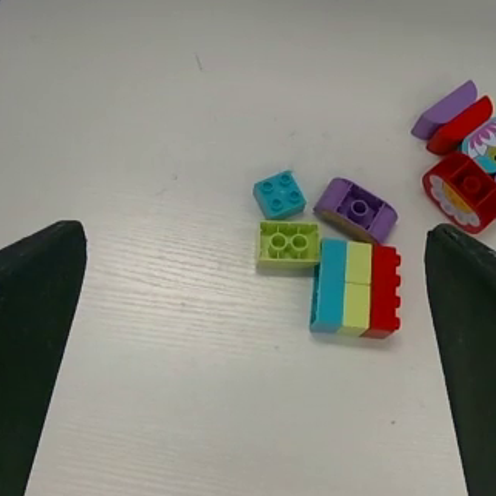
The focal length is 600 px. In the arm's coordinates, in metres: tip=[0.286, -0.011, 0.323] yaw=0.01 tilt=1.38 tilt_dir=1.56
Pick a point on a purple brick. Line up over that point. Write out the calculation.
Purple brick: at (356, 208)
Where the gripper would land: (216, 398)
Error right in the image ≈ 0.104 m
Error up in the image ≈ 0.144 m
Image right, in the arm's axes = (cos(yaw), sin(yaw)) = (cos(0.01), sin(0.01)) = (1.000, 0.010)
Image up, in the arm's axes = (-sin(yaw), cos(yaw)) = (-0.010, 1.000)
Move = error right × image right + error up × image up = 0.104 × (1.000, 0.010) + 0.144 × (-0.010, 1.000) = (0.103, 0.145) m
New position = tip + move = (0.286, -0.011) + (0.103, 0.145) = (0.389, 0.134) m
Length of the move = √(0.103² + 0.145²) = 0.178 m
Already lined up (within 0.02 m)? 0.178 ≥ 0.02, so no
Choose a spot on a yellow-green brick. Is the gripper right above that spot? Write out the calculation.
Yellow-green brick: at (288, 244)
Where the gripper would land: (216, 398)
Error right in the image ≈ 0.049 m
Error up in the image ≈ 0.109 m
Image right, in the arm's axes = (cos(yaw), sin(yaw)) = (cos(0.01), sin(0.01)) = (1.000, 0.010)
Image up, in the arm's axes = (-sin(yaw), cos(yaw)) = (-0.010, 1.000)
Move = error right × image right + error up × image up = 0.049 × (1.000, 0.010) + 0.109 × (-0.010, 1.000) = (0.048, 0.109) m
New position = tip + move = (0.286, -0.011) + (0.048, 0.109) = (0.334, 0.098) m
Length of the move = √(0.048² + 0.109²) = 0.119 m
Lined up (within 0.02 m)? 0.119 ≥ 0.02, so no
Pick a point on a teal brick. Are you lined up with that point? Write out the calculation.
Teal brick: at (279, 196)
Where the gripper would land: (216, 398)
Error right in the image ≈ 0.041 m
Error up in the image ≈ 0.148 m
Image right, in the arm's axes = (cos(yaw), sin(yaw)) = (cos(0.01), sin(0.01)) = (1.000, 0.010)
Image up, in the arm's axes = (-sin(yaw), cos(yaw)) = (-0.010, 1.000)
Move = error right × image right + error up × image up = 0.041 × (1.000, 0.010) + 0.148 × (-0.010, 1.000) = (0.040, 0.148) m
New position = tip + move = (0.286, -0.011) + (0.040, 0.148) = (0.326, 0.137) m
Length of the move = √(0.040² + 0.148²) = 0.153 m
Lined up (within 0.02 m)? 0.153 ≥ 0.02, so no
